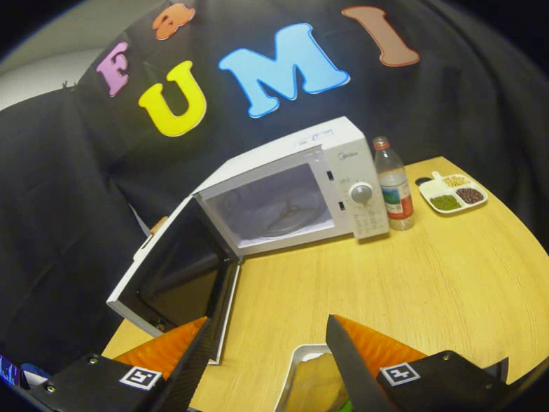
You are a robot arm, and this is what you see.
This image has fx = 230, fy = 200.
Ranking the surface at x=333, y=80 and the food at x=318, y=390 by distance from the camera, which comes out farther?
surface at x=333, y=80
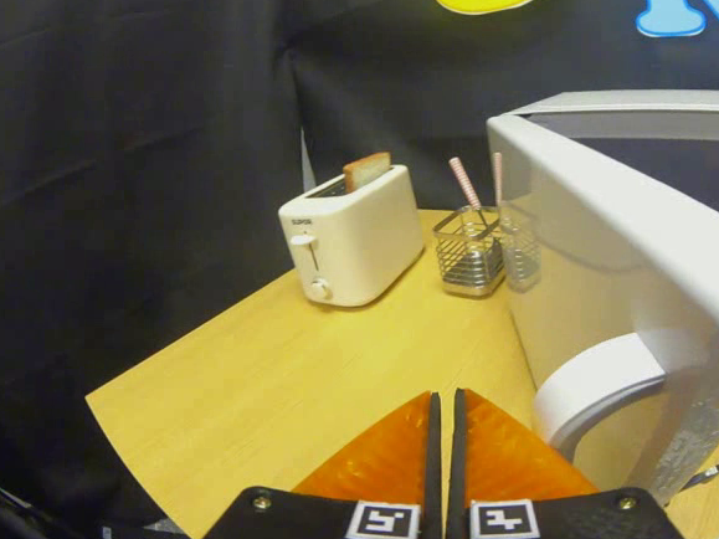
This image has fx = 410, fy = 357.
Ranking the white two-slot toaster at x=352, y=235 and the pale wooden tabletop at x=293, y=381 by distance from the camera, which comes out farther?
white two-slot toaster
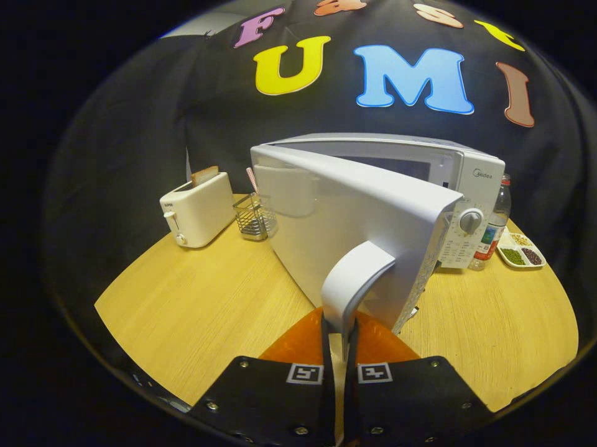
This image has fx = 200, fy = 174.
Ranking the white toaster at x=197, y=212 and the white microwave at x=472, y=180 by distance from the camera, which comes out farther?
white toaster
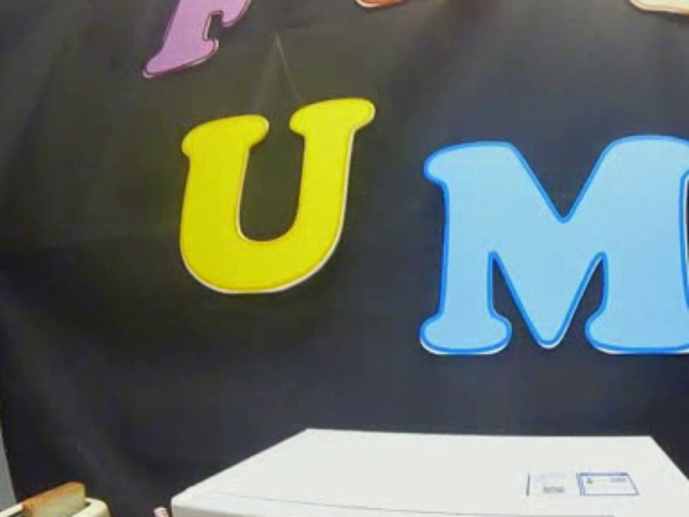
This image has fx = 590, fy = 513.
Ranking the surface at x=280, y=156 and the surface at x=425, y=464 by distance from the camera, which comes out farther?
surface at x=280, y=156
